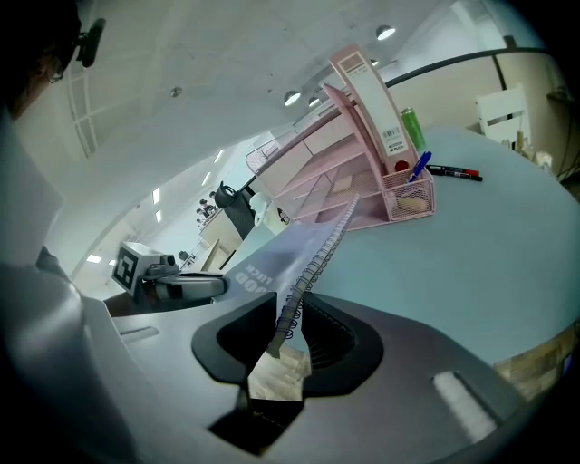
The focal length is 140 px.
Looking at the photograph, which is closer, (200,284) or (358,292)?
(200,284)

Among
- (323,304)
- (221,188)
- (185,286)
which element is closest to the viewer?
(323,304)

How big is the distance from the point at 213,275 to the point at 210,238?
2.09 metres

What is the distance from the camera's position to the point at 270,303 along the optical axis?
0.292 ft

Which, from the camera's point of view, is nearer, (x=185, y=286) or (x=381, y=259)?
(x=185, y=286)

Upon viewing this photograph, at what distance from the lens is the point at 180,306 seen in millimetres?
139

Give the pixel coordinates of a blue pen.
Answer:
(416,167)

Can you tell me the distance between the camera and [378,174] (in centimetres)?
20.5

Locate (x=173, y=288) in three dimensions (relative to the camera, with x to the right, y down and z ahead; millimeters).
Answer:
(-154, 83, 136)

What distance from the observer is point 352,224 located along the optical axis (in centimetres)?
32.4

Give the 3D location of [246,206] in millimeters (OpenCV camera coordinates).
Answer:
(-314, -134, 929)

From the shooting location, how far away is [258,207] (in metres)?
0.46

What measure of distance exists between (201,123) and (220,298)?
3608 millimetres

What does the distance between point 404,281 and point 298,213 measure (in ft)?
0.94

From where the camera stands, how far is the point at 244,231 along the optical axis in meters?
1.16

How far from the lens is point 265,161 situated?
314 millimetres

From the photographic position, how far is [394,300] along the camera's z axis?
0.15m

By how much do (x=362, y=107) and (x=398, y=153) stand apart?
0.11 meters
